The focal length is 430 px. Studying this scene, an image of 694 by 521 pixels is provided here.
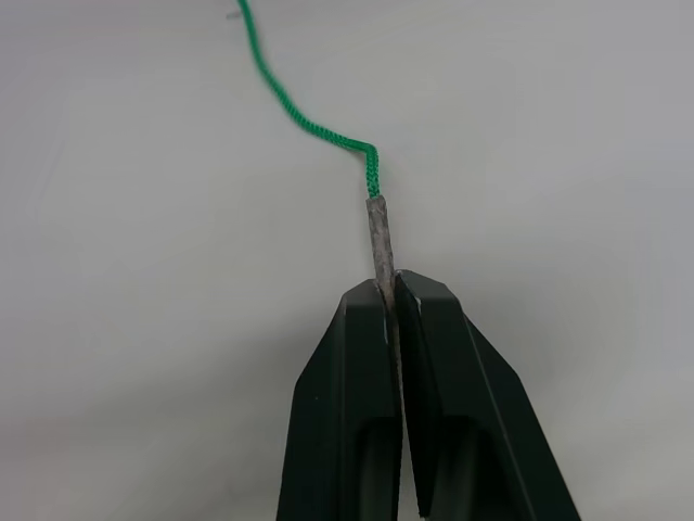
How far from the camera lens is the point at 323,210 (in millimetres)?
112

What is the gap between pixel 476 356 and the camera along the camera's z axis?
6.7 cm

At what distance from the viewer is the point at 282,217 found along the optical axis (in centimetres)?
11.1

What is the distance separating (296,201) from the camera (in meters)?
0.113

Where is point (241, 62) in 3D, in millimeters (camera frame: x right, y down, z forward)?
(-32, -59, 128)

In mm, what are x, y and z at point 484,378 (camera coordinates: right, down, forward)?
(21, 19, 65)

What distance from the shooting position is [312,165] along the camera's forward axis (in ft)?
0.383

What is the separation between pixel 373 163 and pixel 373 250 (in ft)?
0.082

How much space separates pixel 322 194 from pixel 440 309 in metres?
0.053

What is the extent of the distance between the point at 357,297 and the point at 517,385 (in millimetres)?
32

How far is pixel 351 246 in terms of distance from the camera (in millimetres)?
109

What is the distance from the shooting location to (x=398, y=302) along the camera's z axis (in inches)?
3.68

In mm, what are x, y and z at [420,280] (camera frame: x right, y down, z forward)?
(15, 5, 89)

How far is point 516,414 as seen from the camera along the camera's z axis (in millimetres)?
62

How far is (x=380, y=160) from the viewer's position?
118 millimetres
